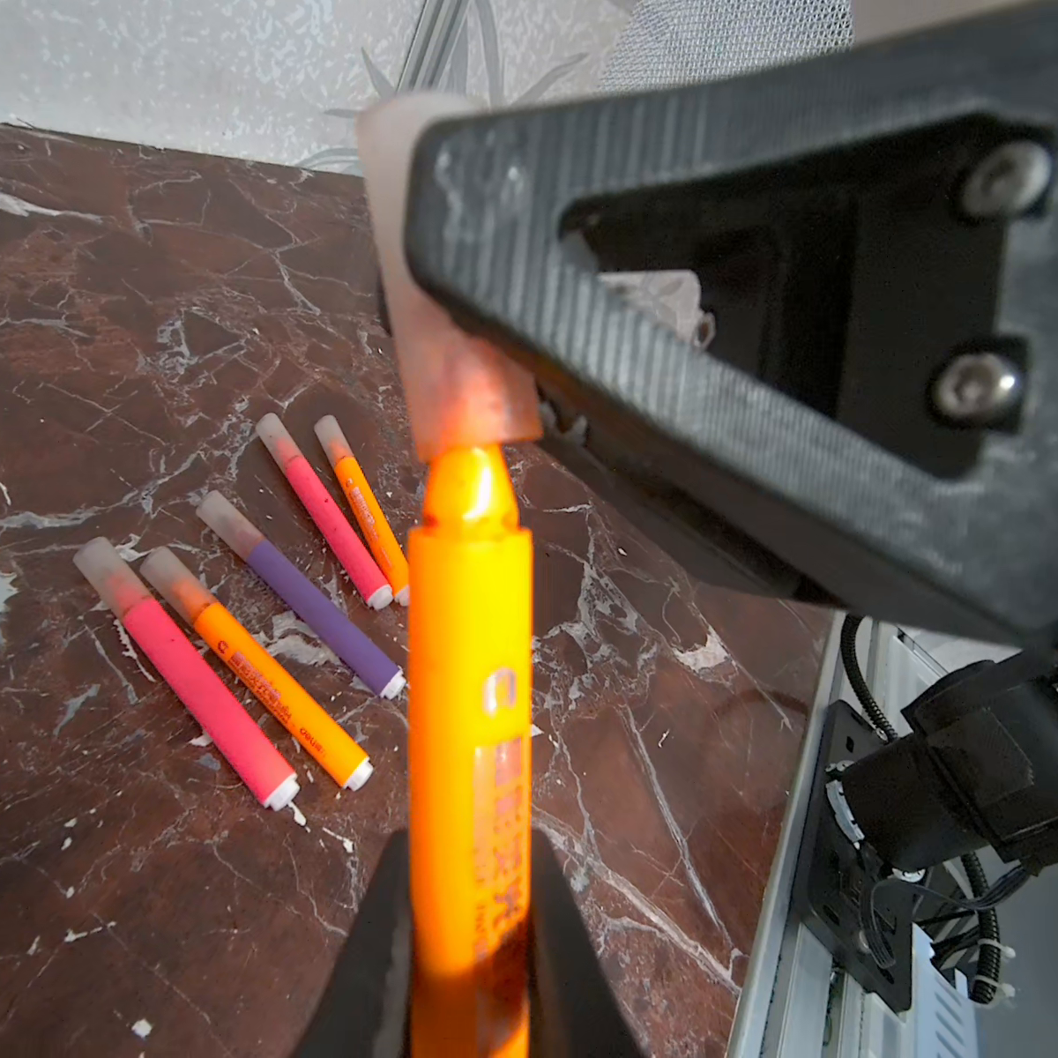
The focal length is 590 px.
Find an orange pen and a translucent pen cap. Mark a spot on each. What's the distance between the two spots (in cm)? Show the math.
Orange pen: at (468, 698), depth ≈ 6.4 cm
Translucent pen cap: at (459, 368), depth ≈ 6.3 cm
Gap across the image ≈ 3.3 cm
Depth gap = 6.4 - 6.3 = 0.1 cm
Total distance = sqrt(gap across the image^2 + depth gap^2) = sqrt(3.3^2 + 0.1^2) = 3.3 cm
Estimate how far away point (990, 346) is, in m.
0.063
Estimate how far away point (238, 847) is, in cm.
22.2
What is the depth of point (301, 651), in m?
0.285
